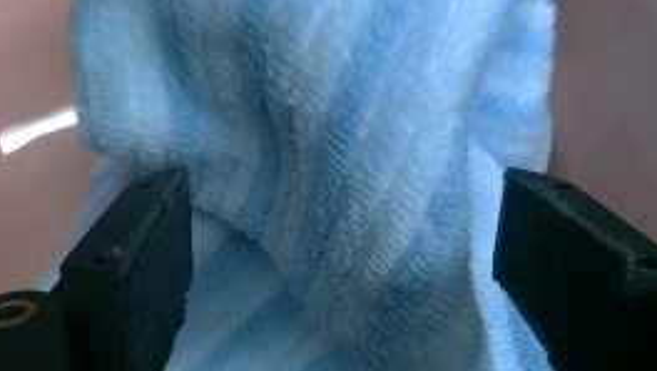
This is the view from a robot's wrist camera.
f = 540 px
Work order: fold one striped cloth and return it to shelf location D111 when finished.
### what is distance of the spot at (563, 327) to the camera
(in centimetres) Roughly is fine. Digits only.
8

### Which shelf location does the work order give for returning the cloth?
Shelf location D111

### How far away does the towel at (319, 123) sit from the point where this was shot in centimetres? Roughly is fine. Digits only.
10

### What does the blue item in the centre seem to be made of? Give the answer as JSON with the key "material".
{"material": "soft, fluffy fabric, like terry cloth or microfiber"}

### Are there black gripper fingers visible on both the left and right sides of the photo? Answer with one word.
Yes

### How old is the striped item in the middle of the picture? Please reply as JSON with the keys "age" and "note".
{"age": null, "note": "The photo doesn't show how old it is, so I can't tell."}

